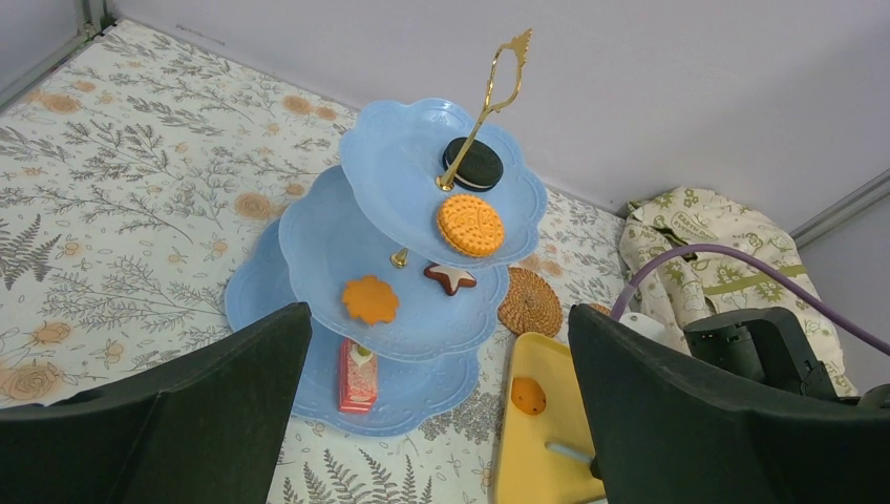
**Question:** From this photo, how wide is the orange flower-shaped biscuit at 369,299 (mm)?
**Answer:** about 42 millimetres

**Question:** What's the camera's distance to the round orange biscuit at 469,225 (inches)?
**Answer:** about 11.7 inches

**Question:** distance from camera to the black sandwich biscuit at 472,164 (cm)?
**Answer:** about 33.3 centimetres

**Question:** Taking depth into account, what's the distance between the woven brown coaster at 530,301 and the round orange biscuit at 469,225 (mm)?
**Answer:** about 306 millimetres

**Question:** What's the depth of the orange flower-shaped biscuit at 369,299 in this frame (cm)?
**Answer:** about 34.6 centimetres

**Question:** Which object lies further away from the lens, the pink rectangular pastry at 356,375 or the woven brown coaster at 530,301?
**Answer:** the woven brown coaster

